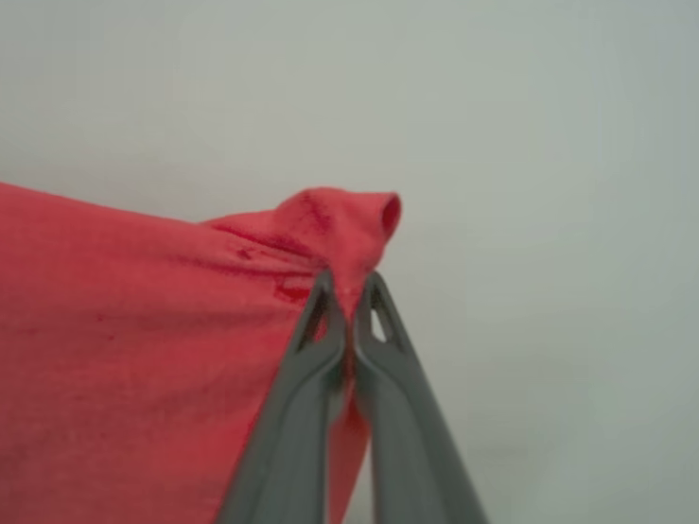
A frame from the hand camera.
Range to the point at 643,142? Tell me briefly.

I'd say 12.1 inches.

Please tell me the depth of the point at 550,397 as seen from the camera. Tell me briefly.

It's roughly 13.0 inches from the lens.

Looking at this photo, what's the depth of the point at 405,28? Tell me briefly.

12.4 inches from the camera.

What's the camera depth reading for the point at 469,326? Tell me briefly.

About 12.2 inches.

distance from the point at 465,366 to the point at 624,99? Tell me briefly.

Approximately 8.3 inches.

